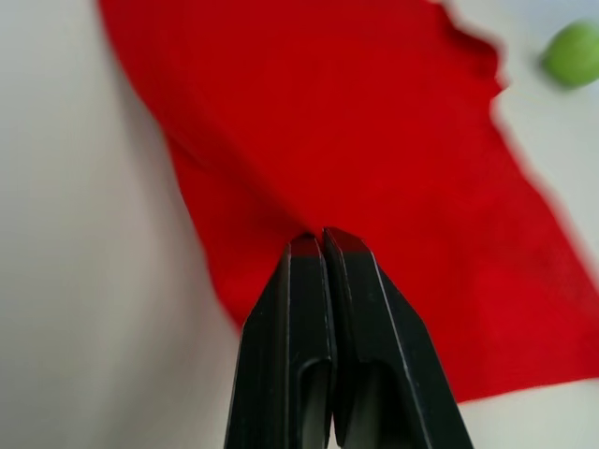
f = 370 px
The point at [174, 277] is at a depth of 124 millimetres.
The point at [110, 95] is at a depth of 165 millimetres.
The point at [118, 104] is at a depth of 163 millimetres.
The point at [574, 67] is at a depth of 429 millimetres.
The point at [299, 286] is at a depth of 66 millimetres.
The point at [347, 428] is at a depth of 63 millimetres.
